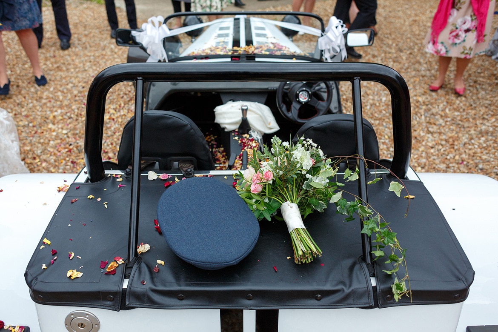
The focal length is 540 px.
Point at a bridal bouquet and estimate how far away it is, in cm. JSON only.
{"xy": [289, 188], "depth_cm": 150.5}
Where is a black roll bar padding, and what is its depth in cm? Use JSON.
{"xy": [241, 75], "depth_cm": 147.2}
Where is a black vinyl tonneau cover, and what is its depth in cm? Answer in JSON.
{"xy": [255, 272], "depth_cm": 136.8}
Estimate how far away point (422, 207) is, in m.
1.549
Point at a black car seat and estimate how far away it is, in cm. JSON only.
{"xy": [166, 142], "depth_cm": 186.7}
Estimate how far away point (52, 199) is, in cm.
178.2
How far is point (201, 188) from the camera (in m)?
1.494
